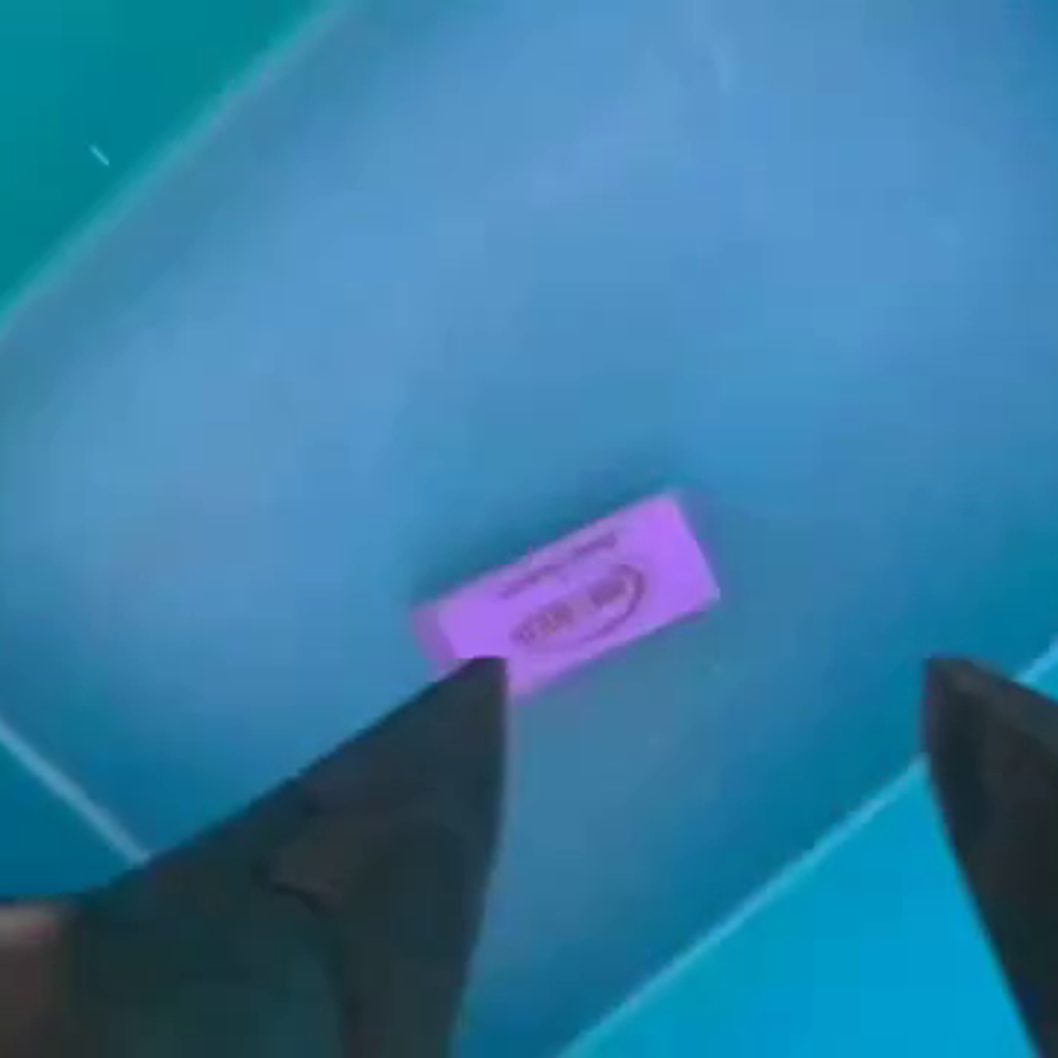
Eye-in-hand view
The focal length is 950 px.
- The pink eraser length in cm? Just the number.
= 4.9
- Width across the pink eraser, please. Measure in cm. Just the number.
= 2.1
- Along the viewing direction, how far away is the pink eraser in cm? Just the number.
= 16.0
